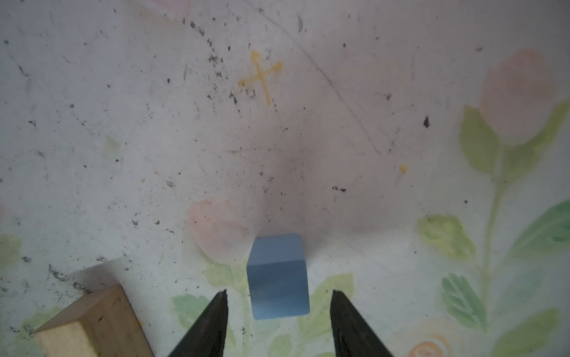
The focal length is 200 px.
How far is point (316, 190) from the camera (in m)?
0.121
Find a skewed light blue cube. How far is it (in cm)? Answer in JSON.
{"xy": [276, 263], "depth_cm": 9.8}
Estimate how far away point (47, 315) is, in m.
0.141
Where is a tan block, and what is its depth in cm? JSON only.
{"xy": [96, 329], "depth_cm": 11.4}
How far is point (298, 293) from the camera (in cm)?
10.1
